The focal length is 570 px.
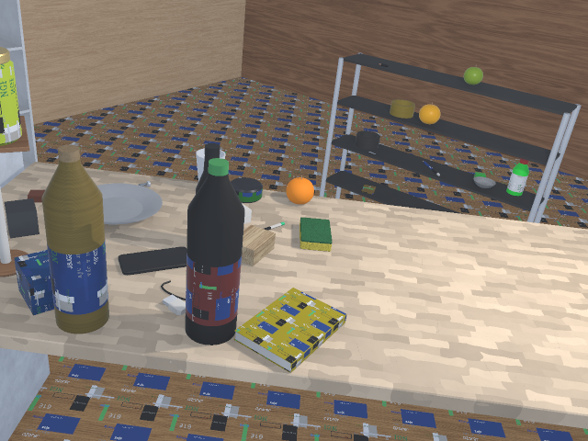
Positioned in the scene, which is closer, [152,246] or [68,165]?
[68,165]

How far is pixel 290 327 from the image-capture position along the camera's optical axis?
0.983 metres

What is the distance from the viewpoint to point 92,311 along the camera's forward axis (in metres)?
0.928

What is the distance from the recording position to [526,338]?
41.87 inches

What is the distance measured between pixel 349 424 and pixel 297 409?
0.569 feet

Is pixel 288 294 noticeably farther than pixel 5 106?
Yes

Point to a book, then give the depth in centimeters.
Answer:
[290, 329], 97.8 centimeters

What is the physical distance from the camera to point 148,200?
1355mm

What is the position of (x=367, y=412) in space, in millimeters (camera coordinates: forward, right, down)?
(1888, 238, 630)

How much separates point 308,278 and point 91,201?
476mm

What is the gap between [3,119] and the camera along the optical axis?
89.6 cm

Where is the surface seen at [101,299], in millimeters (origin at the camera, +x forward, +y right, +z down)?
(935, -317, 130)

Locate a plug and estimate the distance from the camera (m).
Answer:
[175,305], 1.007 m

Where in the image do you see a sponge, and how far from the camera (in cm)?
(315, 234), 126.6 cm

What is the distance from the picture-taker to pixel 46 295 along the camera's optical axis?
962mm

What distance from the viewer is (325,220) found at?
132.8 cm

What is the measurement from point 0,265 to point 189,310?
16.17 inches

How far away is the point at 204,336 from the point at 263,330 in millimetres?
100

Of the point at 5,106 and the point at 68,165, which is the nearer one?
the point at 68,165

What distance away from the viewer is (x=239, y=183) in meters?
1.437
